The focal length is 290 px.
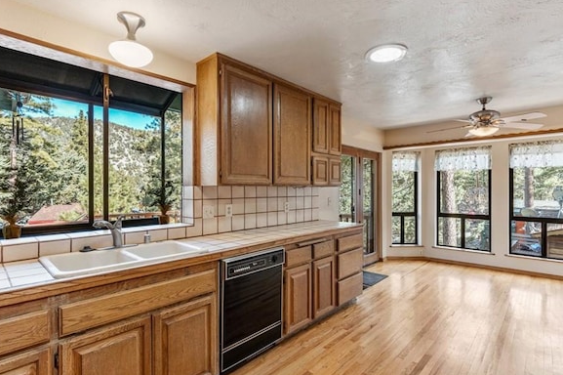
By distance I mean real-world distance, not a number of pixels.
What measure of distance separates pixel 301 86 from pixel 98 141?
1895 mm

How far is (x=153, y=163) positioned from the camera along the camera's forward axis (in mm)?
2552

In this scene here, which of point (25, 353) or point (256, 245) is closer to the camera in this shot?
point (25, 353)

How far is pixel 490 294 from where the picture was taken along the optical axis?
3459 millimetres

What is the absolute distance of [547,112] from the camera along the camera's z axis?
3.71m

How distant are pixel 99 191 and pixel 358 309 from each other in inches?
105

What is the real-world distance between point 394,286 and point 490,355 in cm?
155

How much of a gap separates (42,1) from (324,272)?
2.79m

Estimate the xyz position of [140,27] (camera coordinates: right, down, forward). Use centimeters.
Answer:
(-90, -102, 187)

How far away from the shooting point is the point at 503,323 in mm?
2723

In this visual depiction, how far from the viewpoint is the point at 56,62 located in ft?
6.65

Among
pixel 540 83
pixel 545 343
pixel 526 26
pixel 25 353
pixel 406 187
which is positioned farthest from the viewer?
pixel 406 187

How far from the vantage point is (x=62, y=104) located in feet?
6.90

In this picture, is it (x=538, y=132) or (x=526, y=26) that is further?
(x=538, y=132)

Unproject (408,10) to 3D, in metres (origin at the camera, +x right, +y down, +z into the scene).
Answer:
(0.74, -1.03, 1.69)

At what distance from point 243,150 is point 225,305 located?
3.93 ft

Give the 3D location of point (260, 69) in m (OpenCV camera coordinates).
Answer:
(-0.19, -1.03, 2.56)

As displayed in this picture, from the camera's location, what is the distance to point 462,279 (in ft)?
13.1

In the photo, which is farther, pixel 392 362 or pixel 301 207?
pixel 301 207

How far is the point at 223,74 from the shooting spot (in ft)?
7.57

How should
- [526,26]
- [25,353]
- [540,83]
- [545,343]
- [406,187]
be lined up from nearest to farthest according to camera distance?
[25,353] < [526,26] < [545,343] < [540,83] < [406,187]

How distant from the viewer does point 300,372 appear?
80.5 inches

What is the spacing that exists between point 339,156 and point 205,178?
1.78 metres
